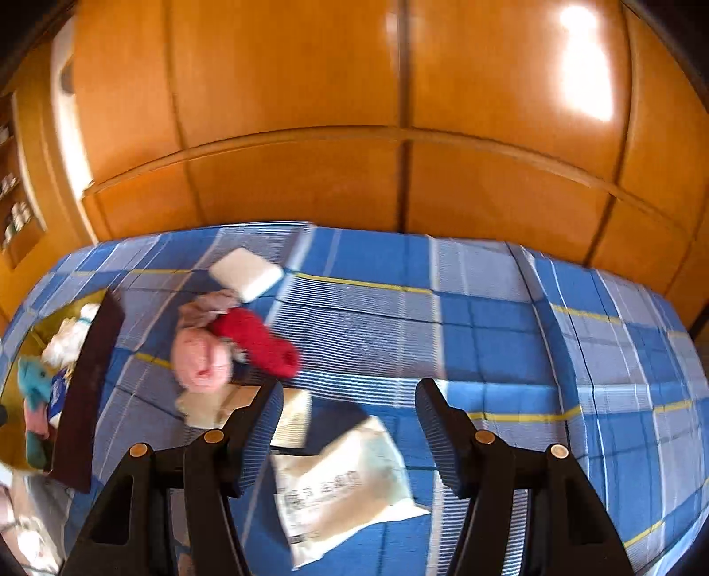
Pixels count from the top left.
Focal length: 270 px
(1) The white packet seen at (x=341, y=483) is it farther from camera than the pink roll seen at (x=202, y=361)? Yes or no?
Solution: no
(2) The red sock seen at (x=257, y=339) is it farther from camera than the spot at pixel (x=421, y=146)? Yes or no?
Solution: no
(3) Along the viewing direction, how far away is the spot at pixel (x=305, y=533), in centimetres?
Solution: Somewhere near 12.7 cm.
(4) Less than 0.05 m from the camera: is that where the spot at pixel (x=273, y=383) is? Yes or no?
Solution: no
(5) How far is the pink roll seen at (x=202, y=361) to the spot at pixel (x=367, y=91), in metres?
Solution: That's roughly 0.371 m.
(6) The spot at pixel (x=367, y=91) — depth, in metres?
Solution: Roughly 0.278 m from the viewpoint.
